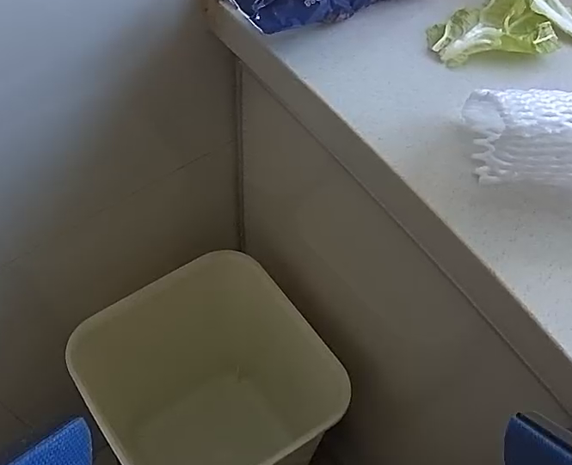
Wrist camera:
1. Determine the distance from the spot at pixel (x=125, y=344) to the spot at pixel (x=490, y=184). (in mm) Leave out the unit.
405
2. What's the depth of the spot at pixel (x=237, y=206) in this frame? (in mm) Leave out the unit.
642
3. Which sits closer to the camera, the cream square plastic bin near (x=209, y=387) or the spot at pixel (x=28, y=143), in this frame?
spot at pixel (x=28, y=143)
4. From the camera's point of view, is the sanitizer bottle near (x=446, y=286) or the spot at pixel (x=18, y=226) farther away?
Sanitizer bottle not visible
